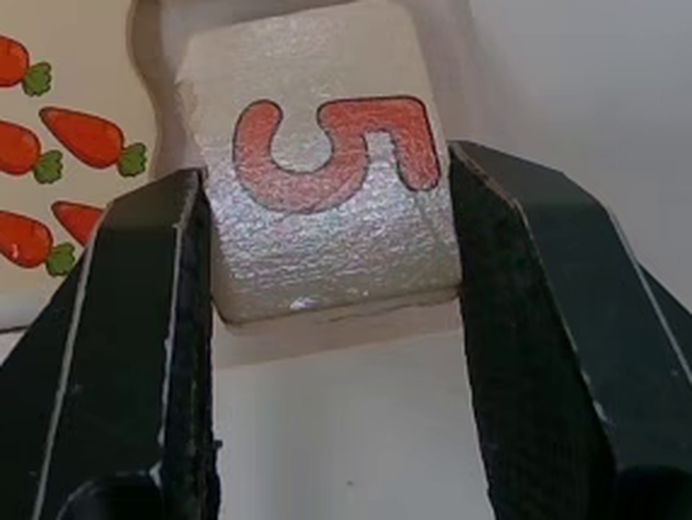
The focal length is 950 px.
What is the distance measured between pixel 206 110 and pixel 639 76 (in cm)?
5.3

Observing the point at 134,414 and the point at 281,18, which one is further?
the point at 281,18

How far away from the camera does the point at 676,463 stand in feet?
0.210

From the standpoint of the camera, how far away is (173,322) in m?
0.073

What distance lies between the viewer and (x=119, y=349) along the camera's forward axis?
0.070m

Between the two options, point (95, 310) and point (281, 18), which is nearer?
point (95, 310)

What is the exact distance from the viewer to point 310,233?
0.318ft

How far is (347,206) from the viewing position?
0.318ft

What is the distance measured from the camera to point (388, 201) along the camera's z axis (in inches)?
3.81

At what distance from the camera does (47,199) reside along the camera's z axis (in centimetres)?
11.0

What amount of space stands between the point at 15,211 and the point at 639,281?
0.231 ft

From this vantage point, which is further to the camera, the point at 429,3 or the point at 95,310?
the point at 429,3

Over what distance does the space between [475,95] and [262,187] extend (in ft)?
0.103

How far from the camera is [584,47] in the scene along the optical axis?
0.377ft

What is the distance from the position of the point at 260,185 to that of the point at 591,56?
0.045 m

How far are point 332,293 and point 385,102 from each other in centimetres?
2.1

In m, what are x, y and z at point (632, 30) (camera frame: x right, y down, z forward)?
(0.034, -0.028, 0.115)

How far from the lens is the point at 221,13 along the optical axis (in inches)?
4.28

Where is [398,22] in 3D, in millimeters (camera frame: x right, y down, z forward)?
(6, -26, 103)

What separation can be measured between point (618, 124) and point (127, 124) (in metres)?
0.059

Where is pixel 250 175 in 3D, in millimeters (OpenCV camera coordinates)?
(-10, -9, 98)
